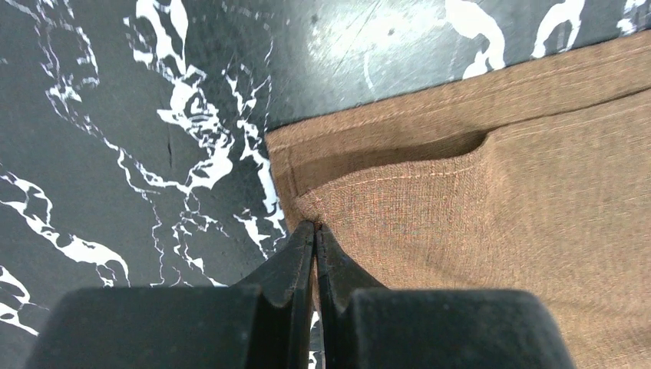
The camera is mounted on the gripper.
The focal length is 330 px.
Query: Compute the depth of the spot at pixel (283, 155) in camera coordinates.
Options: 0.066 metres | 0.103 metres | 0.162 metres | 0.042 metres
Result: 0.162 metres
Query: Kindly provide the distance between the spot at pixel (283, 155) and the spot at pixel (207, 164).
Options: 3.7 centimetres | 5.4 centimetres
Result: 3.7 centimetres
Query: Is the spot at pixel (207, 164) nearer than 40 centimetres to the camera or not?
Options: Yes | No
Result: Yes
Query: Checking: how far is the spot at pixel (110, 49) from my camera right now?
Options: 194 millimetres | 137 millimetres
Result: 137 millimetres
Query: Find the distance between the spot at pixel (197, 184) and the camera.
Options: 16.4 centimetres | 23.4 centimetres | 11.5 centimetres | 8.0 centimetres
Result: 16.4 centimetres
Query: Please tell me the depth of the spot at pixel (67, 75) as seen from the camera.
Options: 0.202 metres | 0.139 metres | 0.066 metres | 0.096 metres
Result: 0.139 metres
